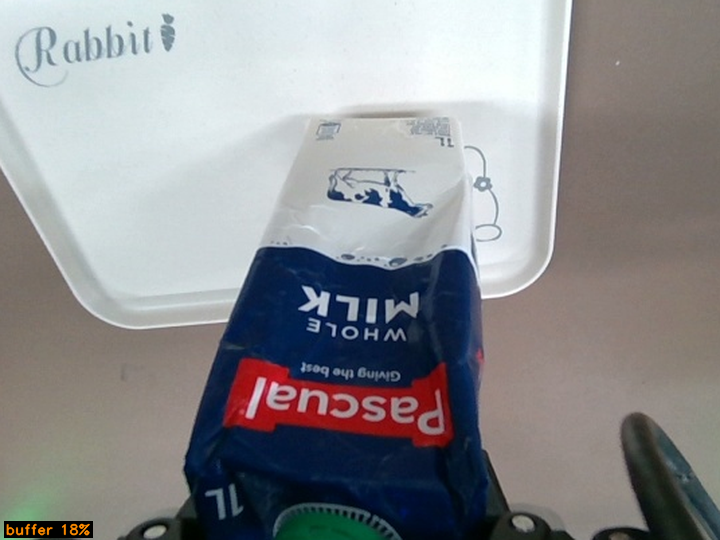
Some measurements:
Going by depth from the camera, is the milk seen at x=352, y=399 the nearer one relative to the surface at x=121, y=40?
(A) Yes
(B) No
A
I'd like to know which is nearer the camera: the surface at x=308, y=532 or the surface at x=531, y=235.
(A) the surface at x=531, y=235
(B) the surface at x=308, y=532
B
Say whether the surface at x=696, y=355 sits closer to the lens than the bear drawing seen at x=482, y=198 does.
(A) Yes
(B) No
B
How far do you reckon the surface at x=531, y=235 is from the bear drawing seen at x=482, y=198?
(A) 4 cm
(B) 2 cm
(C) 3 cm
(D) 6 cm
A
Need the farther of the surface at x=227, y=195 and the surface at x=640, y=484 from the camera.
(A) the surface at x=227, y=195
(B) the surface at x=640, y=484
A
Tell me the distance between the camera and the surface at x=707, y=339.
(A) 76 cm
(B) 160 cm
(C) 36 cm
C
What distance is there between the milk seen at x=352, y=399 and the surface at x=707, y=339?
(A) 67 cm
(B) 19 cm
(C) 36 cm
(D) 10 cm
C
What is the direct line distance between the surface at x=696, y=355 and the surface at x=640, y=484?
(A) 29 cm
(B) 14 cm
A
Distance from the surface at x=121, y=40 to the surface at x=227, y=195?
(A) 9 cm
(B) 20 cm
A
